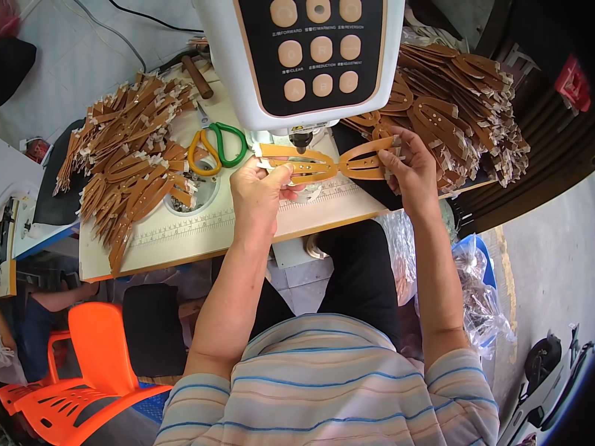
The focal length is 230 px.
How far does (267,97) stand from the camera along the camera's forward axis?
4.17 inches

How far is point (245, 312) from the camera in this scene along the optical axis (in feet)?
0.906

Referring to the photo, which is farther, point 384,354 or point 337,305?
point 337,305

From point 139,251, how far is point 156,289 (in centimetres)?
29.4

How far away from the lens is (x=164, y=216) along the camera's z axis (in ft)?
1.090

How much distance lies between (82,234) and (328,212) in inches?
19.58

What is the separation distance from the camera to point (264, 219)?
25.2 cm

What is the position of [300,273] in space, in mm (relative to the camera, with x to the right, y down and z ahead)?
(18, 230, 1038)

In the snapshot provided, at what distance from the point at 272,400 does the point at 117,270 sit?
0.338m

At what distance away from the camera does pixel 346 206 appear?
333mm

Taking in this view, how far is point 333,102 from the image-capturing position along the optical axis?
11.9 cm

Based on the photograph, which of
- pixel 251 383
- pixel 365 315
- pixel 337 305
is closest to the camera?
pixel 251 383

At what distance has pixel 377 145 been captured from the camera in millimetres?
299

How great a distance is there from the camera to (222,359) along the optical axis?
26.2 centimetres

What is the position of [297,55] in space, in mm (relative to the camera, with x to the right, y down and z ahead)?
(3, -78, 86)

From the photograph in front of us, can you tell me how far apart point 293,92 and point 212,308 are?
0.255 metres

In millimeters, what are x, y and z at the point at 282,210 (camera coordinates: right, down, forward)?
(-21, -17, 328)

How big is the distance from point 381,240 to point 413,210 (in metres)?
0.272

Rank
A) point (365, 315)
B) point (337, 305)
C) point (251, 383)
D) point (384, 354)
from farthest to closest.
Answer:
point (337, 305) → point (365, 315) → point (384, 354) → point (251, 383)

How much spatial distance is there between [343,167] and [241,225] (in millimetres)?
152

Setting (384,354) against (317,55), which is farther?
(384,354)

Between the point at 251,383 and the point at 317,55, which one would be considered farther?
the point at 251,383

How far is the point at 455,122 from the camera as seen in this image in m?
0.244
